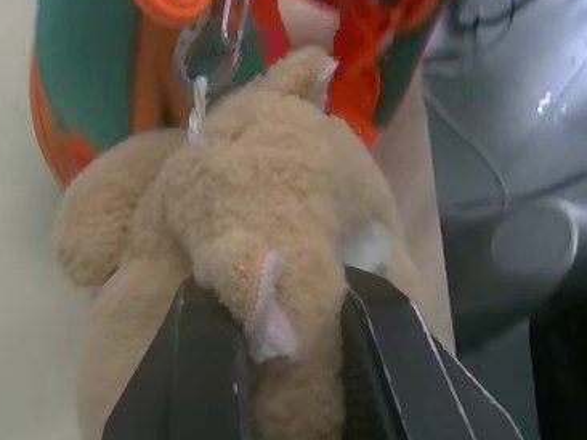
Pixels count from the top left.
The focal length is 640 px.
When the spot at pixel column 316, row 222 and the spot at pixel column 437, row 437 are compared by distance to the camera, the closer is the spot at pixel column 437, row 437.
